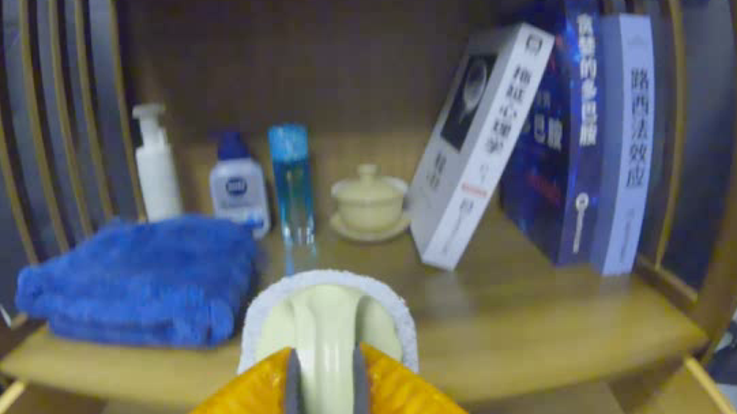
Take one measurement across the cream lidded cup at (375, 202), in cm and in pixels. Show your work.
True size ~ 7.5 cm
Endpoints: (333, 202), (405, 202)
Apparent size = 405 - 333 = 72 px
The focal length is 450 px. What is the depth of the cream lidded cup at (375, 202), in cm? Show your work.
Depth = focal length * true size / apparent size = 450 * 7.5 / 72 = 46.9 cm
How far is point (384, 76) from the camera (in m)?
0.522
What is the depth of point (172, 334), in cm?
28.8
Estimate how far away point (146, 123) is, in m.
0.479
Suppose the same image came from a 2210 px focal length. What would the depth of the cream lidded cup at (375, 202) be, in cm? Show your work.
Depth = focal length * true size / apparent size = 2210 * 7.5 / 72 = 230.2 cm
